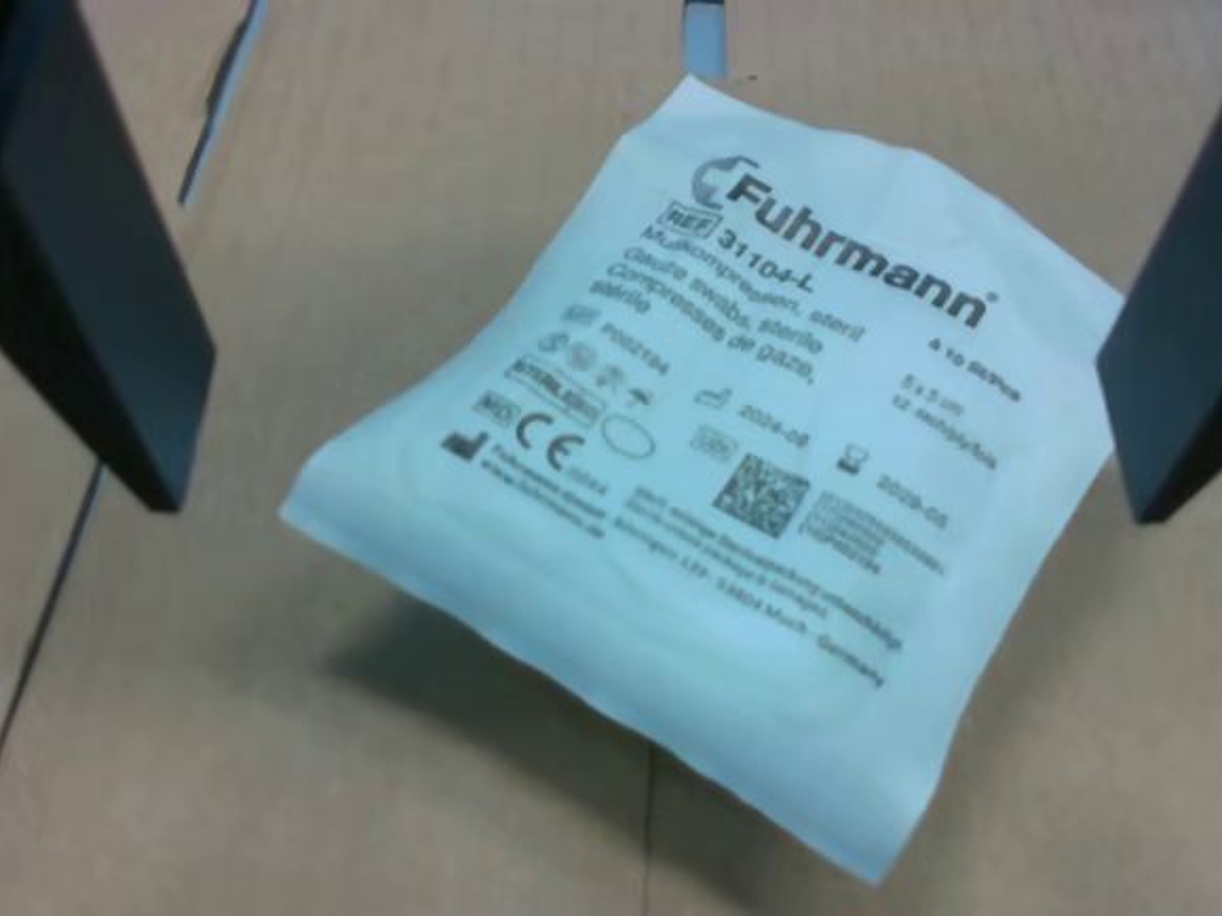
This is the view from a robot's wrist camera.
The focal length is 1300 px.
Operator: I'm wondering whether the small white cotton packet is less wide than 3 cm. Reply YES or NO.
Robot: NO
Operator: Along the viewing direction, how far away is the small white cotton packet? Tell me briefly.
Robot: The small white cotton packet lies at roughly 14.4 cm from the camera.
